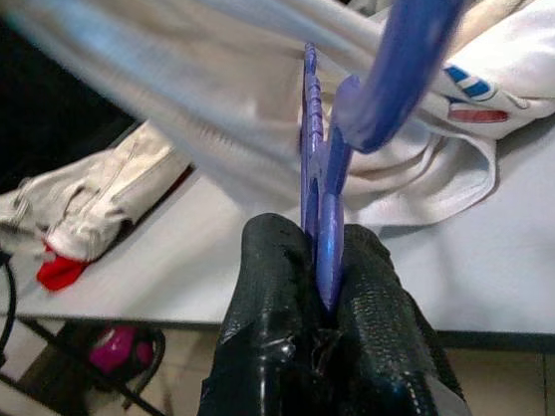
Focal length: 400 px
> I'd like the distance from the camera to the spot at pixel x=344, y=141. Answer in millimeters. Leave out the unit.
62
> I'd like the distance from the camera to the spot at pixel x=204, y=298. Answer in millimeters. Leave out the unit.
361
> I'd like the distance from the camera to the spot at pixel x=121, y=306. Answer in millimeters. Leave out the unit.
470
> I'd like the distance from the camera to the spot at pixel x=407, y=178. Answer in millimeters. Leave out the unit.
264
